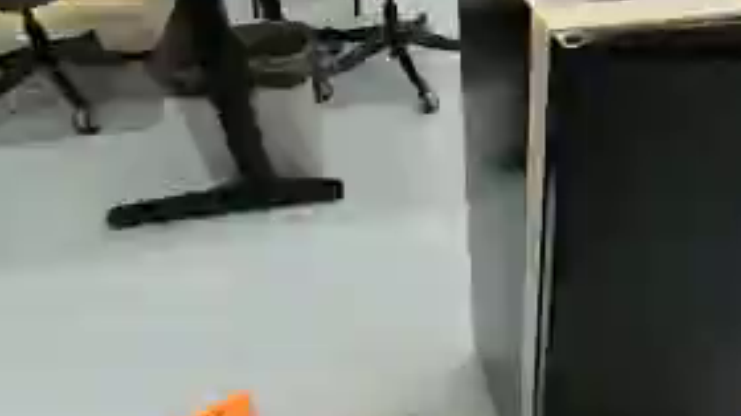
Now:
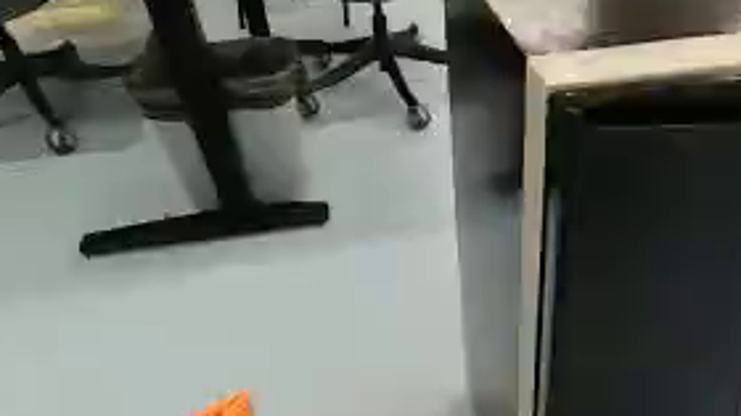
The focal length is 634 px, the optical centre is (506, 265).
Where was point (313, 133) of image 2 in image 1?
[327, 116]
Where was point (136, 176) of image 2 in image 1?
[158, 153]
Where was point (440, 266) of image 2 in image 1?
[448, 239]
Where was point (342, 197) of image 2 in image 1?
[355, 176]
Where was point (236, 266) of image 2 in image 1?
[255, 238]
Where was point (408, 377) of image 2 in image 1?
[419, 339]
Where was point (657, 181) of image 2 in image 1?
[644, 115]
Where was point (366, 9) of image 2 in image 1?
out of view
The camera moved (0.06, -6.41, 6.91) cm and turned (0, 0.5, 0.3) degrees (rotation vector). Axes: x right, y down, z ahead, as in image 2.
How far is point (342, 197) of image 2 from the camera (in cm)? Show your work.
Match in image 1: (355, 176)
Lens distortion: small
Corrected for the turn = (355, 176) rotated by (0, -0.5, -0.3) degrees = (349, 177)
Parallax in y = 177 − 197 = -20 px
Pixels from centre = 177 − 265 = -88 px
Depth = (focal length × move down − pixels from centre × move ahead) ÷ parallax = (634 × (-6.41) − (-88) × 6.91) ÷ (-20) = (-4063.94 − (-608.08)) ÷ (-20) = -3455.86 ÷ (-20) = 172.8 cm
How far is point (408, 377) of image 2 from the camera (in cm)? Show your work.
Match in image 1: (419, 339)
Lens distortion: small
Corrected for the turn = (419, 339) rotated by (0, -0.5, -0.3) degrees = (414, 340)
Parallax in y = 340 − 377 = -37 px
Pixels from centre = 340 − 265 = 75 px
Depth = (focal length × move down − pixels from centre × move ahead) ÷ parallax = (634 × (-6.41) − 75 × 6.91) ÷ (-37) = (-4063.94 − 518.25) ÷ (-37) = -4582.19 ÷ (-37) = 123.8 cm
